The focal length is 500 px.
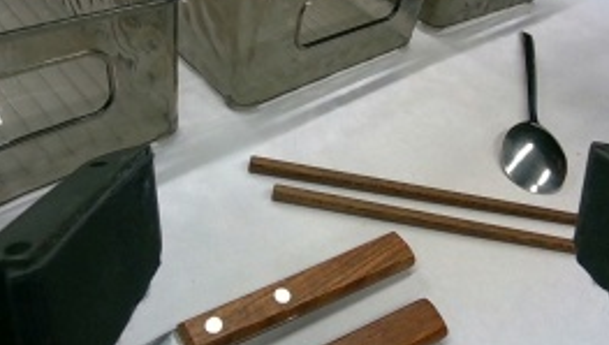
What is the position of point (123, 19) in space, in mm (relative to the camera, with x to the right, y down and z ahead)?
(-68, -58, 187)

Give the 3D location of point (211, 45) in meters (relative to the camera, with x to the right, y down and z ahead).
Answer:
(-0.048, -0.066, 0.258)

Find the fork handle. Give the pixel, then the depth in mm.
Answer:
(302,292), 191 mm

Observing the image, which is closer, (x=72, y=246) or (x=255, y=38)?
(x=72, y=246)

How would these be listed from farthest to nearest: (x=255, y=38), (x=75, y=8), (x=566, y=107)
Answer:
(x=566, y=107) → (x=75, y=8) → (x=255, y=38)

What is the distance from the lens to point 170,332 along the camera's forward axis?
176 mm

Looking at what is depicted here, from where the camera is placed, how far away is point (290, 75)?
275 millimetres

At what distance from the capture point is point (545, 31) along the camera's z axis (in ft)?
1.295

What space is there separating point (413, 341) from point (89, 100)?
0.190 meters

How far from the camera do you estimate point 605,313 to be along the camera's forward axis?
21.4cm

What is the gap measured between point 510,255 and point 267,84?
0.147 m

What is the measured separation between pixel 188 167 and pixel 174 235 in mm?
38

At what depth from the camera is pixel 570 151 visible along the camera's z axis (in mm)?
291

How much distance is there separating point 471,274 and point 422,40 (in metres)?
0.194

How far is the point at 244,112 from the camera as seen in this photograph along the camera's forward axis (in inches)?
10.66

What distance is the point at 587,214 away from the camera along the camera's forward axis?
0.086 metres

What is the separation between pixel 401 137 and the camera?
27.5cm
